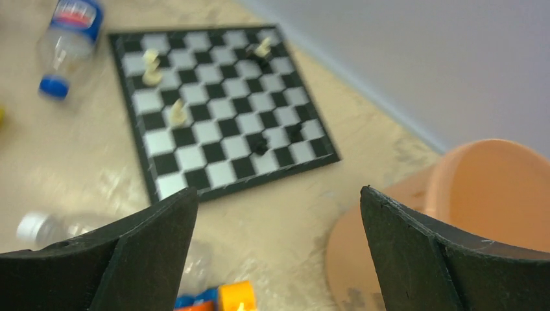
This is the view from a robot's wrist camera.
The bottle located at x=67, y=41 — how far ahead of the fingertips along the approach axis?
(A) 16.2 cm
(B) 8.5 cm
(C) 4.5 cm
(D) 30.7 cm
D
how far sideways is the bottle located at x=67, y=41 from the tool tip
(A) right: 29.6 cm
(B) left: 29.6 cm
B
